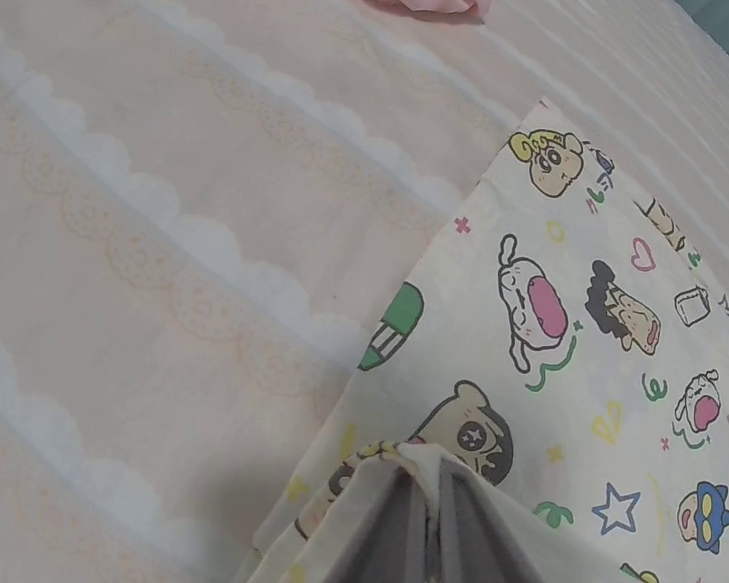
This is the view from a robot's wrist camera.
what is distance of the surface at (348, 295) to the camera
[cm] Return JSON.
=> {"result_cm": 13.5}
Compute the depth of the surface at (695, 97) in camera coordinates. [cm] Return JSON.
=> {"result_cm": 34.2}
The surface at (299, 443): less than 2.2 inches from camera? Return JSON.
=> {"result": false}
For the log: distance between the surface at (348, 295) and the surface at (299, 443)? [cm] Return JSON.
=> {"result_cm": 5.2}
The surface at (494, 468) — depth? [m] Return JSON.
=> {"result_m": 0.122}
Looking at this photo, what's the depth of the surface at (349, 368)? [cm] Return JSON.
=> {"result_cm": 12.7}
